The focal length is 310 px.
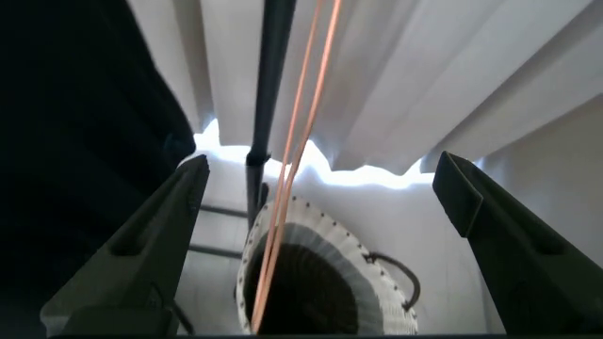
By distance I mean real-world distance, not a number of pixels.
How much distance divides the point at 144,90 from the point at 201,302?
2.627 ft

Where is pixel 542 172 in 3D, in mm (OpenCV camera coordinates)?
(818, 11, 1022)

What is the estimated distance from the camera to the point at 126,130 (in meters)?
0.441

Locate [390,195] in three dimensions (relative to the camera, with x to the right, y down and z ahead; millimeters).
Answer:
(375, 108, 1273)

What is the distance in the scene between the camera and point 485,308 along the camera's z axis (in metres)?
1.181

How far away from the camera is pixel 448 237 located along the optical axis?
1.265 m

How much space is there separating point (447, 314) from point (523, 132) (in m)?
0.717

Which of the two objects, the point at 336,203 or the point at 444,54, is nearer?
the point at 444,54

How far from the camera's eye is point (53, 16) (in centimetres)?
29.0

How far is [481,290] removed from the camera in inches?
47.38

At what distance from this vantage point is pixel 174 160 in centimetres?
58.4

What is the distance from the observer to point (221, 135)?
3.552 feet

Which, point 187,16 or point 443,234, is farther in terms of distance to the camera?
point 443,234

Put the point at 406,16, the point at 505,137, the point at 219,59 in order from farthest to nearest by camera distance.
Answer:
the point at 505,137 > the point at 219,59 > the point at 406,16

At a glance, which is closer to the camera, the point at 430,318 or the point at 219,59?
the point at 219,59

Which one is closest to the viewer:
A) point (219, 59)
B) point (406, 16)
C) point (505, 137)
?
point (406, 16)

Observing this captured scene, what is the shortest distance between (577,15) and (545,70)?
0.507ft

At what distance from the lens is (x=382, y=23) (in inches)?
24.05

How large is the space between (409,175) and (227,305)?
881 mm

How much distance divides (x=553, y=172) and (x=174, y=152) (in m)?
1.142

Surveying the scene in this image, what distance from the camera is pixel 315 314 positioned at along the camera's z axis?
3.331ft

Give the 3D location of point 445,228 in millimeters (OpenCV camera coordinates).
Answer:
(605, 247, 1272)

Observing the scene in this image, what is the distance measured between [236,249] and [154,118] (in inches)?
27.59
